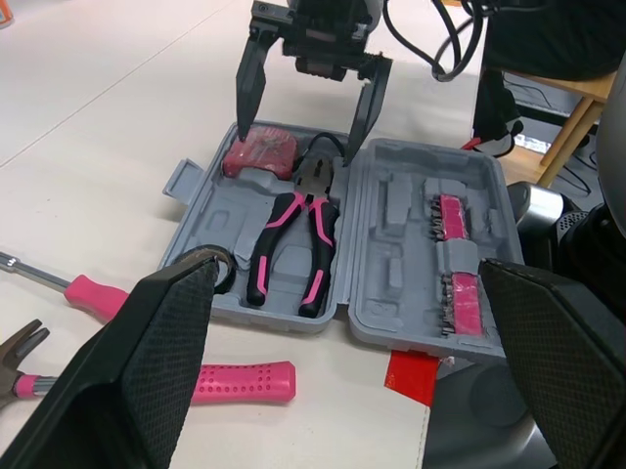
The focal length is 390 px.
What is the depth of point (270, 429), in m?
0.211
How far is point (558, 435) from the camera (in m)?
0.070
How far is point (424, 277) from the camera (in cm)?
27.8
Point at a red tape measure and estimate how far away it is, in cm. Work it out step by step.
Pixel: (261, 152)
Edges: (228, 151), (298, 153)
Span in pixels = sqrt((298 - 228)^2 + (153 - 151)^2) = 70 px
Physical span ≈ 6.1 cm
Depth = focal length * physical span / span in pixels = 390 * 6.1 / 70 = 34.0 cm
